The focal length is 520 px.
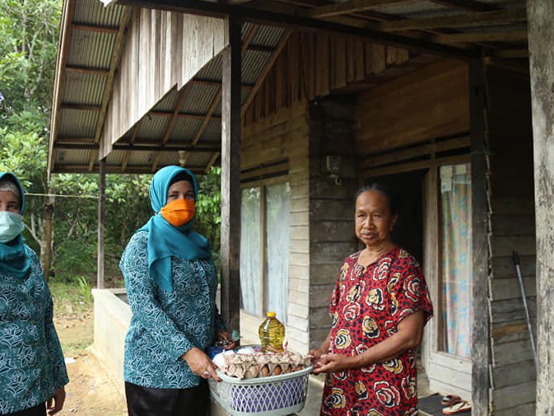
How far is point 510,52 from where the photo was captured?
386 centimetres

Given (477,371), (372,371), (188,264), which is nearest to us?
(372,371)

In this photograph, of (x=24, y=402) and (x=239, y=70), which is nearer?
(x=24, y=402)

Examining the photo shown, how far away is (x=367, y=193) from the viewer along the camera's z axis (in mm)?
2323

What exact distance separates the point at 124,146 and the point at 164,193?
5081 mm

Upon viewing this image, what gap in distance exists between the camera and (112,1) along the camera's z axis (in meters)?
2.92

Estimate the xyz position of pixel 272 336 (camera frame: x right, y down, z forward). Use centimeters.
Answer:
(-3, 65, 260)

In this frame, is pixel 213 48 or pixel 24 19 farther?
pixel 24 19

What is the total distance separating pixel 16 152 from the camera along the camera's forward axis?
1128cm

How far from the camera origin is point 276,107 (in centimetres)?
620

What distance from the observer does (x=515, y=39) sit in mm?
3576

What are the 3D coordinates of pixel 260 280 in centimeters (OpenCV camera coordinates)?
(-22, 98, 697)

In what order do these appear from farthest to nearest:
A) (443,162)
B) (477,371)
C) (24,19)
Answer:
(24,19)
(443,162)
(477,371)

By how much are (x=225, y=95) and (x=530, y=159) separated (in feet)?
8.22

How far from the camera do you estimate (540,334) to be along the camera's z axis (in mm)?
1570

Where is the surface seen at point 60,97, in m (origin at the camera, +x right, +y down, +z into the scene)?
(-2.79, -1.42, 6.58)

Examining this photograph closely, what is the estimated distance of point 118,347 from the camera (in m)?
6.06

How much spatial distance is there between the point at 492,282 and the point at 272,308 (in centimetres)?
344

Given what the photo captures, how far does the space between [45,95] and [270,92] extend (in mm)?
9670

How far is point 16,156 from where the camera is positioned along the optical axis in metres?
10.7

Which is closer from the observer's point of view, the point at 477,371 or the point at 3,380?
the point at 3,380

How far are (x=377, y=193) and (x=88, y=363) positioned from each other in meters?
6.38

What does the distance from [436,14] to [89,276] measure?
41.8 feet
